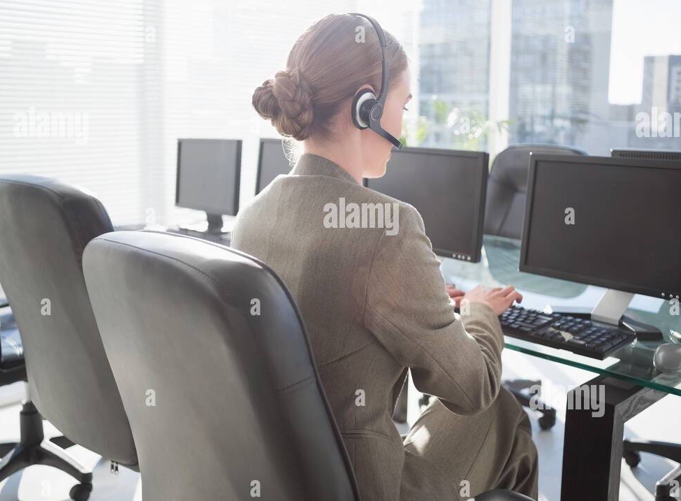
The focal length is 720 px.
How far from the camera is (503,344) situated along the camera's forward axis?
1564 millimetres

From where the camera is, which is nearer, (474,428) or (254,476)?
(254,476)

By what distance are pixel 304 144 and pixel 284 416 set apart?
2.28ft

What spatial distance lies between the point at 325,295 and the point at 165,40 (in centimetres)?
346

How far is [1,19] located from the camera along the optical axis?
11.7ft

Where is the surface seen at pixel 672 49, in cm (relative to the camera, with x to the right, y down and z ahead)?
(202, -122, 430)

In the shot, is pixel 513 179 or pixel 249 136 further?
pixel 249 136

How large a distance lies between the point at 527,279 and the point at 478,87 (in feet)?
10.9

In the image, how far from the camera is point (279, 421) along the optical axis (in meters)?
0.87

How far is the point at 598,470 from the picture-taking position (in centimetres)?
168

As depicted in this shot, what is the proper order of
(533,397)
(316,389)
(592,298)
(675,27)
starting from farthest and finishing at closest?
(675,27) → (533,397) → (592,298) → (316,389)

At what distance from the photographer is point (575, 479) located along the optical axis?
1.72 metres

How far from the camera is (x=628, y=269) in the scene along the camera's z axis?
1.94m

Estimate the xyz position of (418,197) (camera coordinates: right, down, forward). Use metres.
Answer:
(0.28, -0.19, 2.59)

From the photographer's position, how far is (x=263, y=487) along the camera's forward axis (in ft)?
3.05

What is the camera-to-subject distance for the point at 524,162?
10.6ft

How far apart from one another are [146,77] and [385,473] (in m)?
3.46

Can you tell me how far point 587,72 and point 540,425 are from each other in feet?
9.00

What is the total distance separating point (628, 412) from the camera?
5.49ft

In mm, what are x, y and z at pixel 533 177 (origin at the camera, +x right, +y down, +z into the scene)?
(598, -227, 2202)

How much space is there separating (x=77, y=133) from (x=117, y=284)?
10.5ft

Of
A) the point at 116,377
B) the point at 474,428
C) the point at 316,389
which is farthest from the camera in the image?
the point at 474,428

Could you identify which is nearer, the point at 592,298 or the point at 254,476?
the point at 254,476
